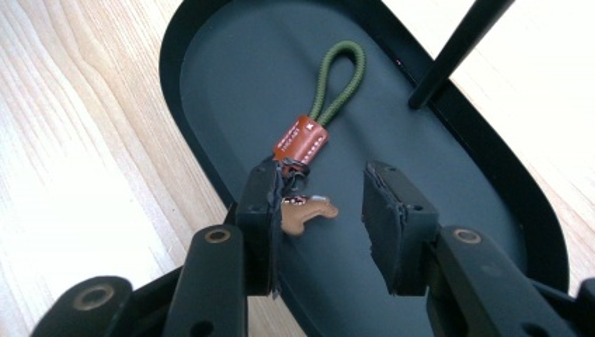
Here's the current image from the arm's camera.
### Camera distance of the tan leather charm seen at (306,212) in cm?
19.1 centimeters

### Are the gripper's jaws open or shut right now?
The gripper is open.

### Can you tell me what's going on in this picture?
A dark gripper is held over a black oval tray on a light wood-grain surface, with a green cord loop, a reddish-brown sleeve and a small tan charm in the tray.

### How far away does the matte black oval tray seen at (449,176) sit from the point where this was shot in cm?
19.9 centimeters

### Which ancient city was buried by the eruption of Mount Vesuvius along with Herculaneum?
Pompeii

